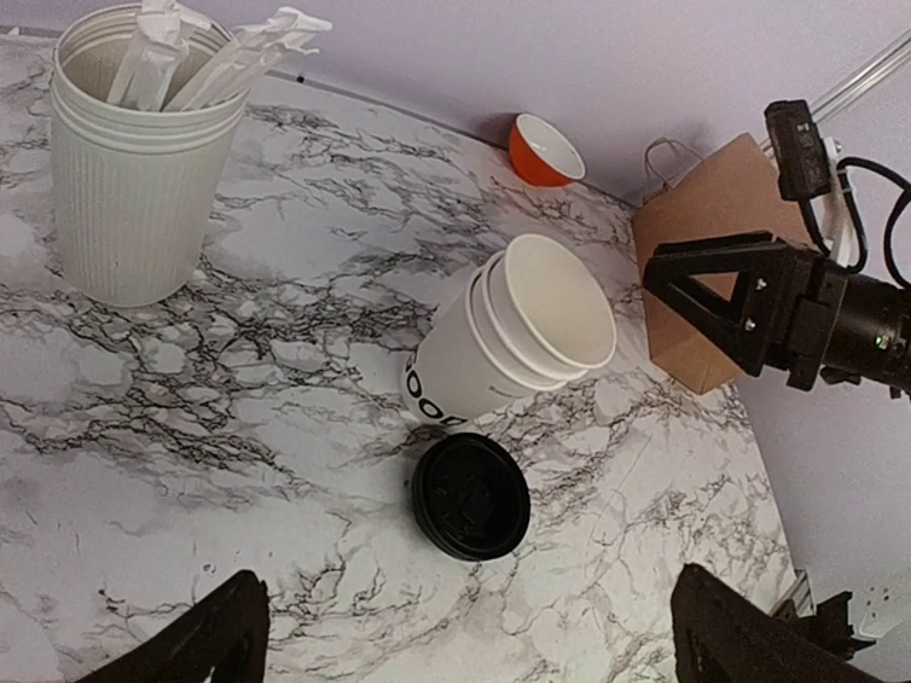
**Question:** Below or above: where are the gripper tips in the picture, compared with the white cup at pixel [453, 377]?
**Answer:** below

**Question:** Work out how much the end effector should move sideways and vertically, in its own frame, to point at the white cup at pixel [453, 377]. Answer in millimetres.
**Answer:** left: 8 mm, down: 52 mm

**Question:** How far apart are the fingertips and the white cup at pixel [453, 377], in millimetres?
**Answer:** 209 mm

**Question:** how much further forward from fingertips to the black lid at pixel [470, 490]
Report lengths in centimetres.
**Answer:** 19.8 cm

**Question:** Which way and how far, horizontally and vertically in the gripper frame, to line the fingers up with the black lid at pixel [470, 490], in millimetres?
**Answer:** right: 3 mm, down: 140 mm

